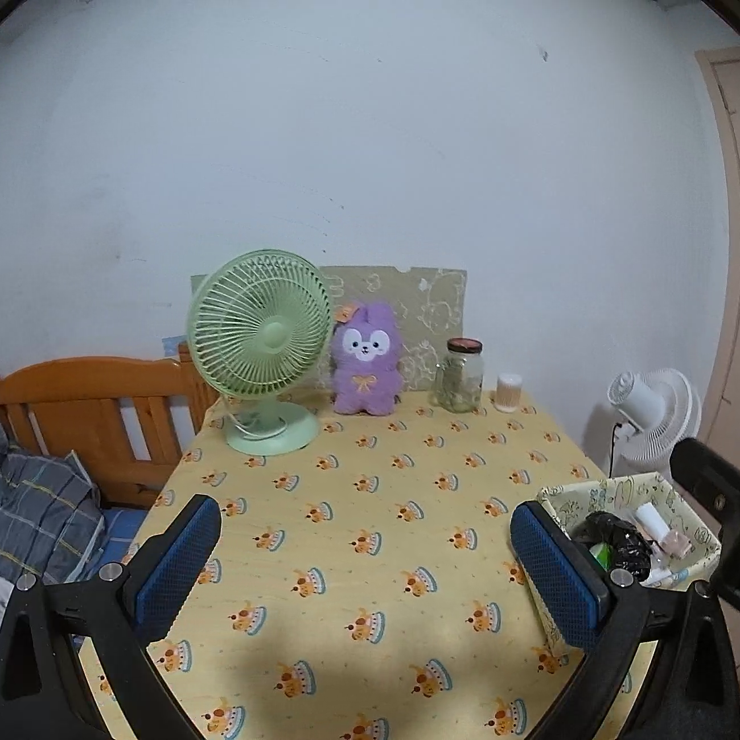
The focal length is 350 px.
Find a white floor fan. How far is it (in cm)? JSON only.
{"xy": [658, 404], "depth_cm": 64.4}
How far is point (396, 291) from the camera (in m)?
0.707
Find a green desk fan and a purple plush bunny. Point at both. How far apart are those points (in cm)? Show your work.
Green desk fan: at (260, 319), depth ≈ 43.7 cm
Purple plush bunny: at (367, 345), depth ≈ 66.4 cm
Difference in the image plane ≈ 14.2 cm
Depth difference = 66.4 - 43.7 = 22.7 cm
Distance = √(difference in the image plane² + depth difference²) = √(14.2² + 22.7²) = 26.8 cm
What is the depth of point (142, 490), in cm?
81.2
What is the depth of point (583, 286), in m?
0.714
